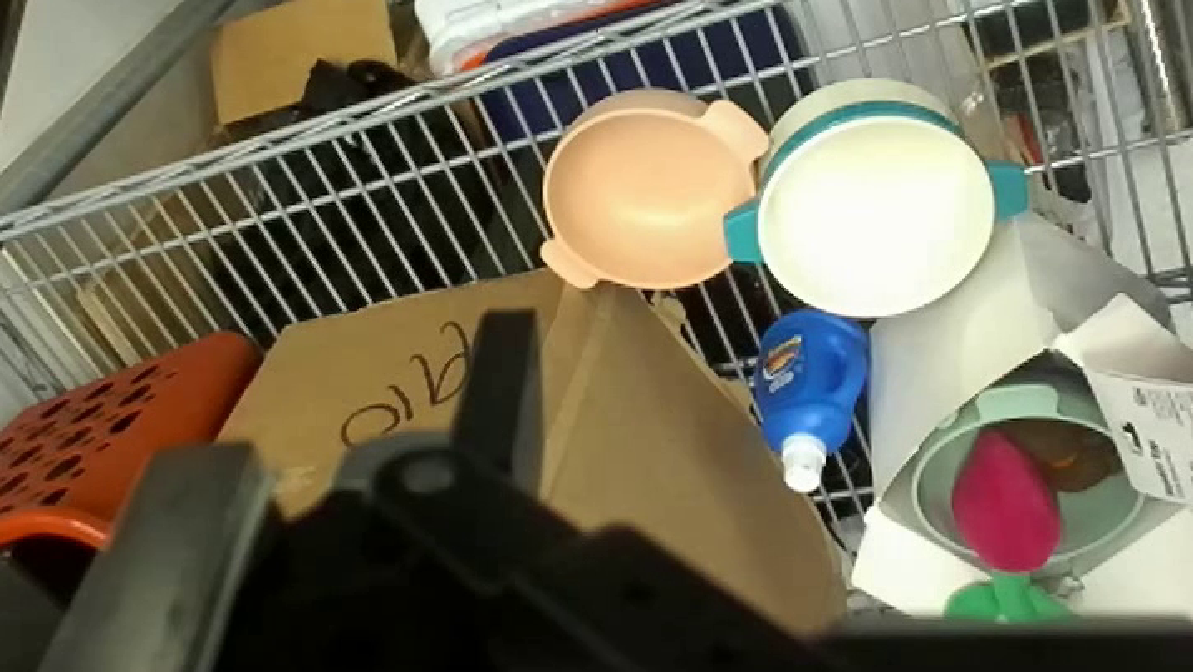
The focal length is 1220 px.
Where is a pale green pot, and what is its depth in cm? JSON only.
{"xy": [1102, 528], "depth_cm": 65.3}
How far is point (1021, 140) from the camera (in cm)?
111.3
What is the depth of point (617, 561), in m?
0.10
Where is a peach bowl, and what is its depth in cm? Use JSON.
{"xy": [647, 200], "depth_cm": 72.9}
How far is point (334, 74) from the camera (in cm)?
115.1
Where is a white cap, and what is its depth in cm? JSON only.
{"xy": [801, 463], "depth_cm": 68.7}
